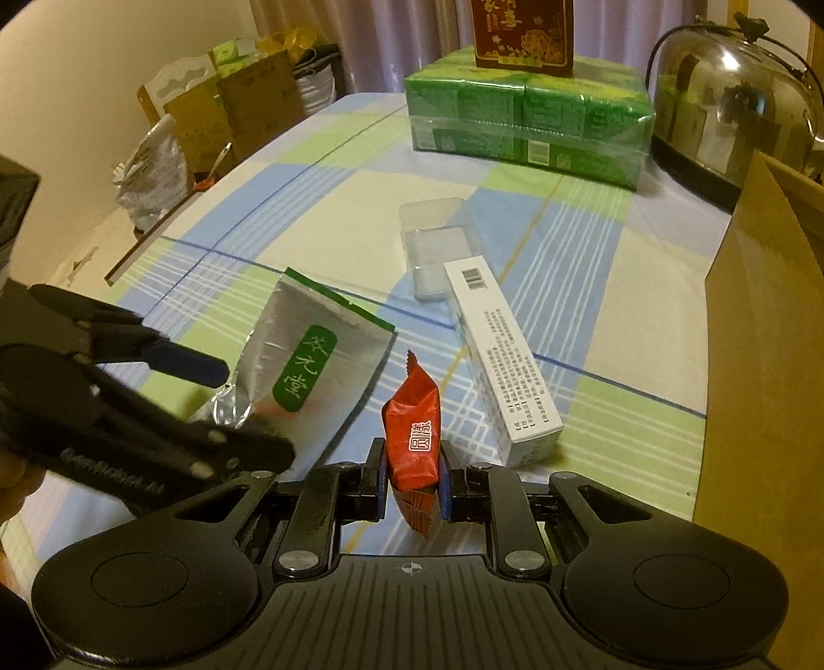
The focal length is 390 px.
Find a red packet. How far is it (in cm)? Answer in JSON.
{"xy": [410, 413], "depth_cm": 13.6}
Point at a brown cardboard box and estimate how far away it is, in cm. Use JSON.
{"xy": [253, 105], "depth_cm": 93.2}
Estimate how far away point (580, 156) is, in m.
0.323
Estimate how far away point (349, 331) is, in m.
0.227
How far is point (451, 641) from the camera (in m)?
0.040
